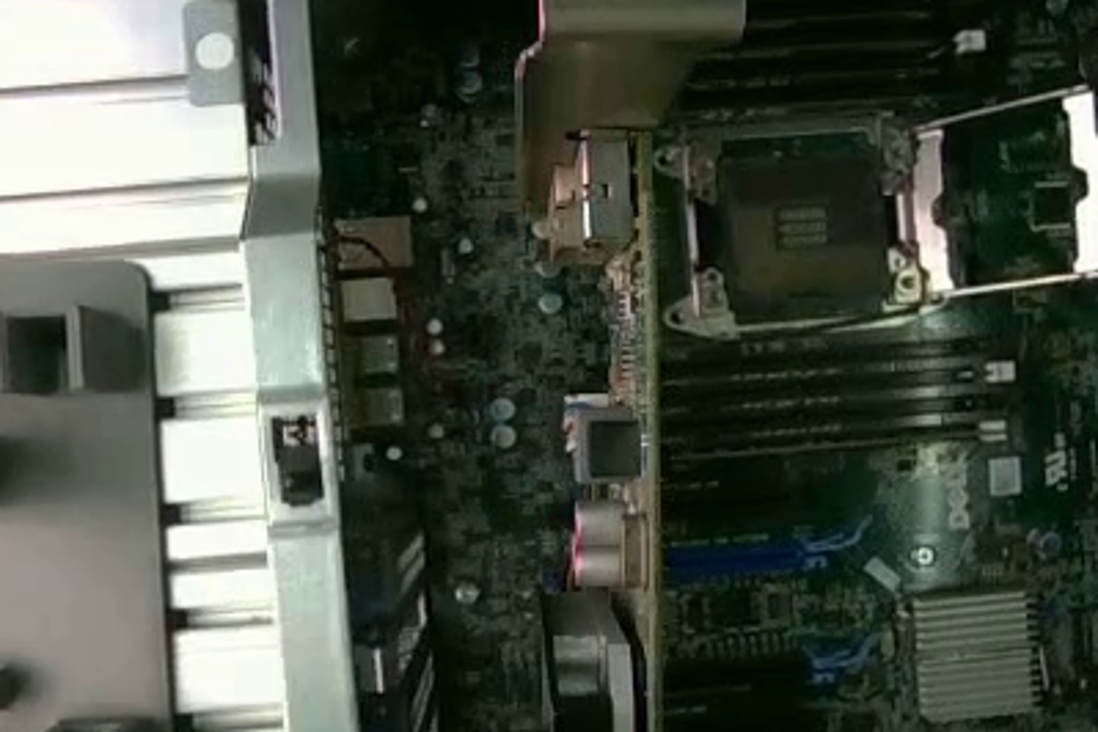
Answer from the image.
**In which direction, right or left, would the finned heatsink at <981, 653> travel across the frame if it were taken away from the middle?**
Right.

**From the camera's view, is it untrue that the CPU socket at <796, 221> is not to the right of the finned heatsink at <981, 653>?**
No.

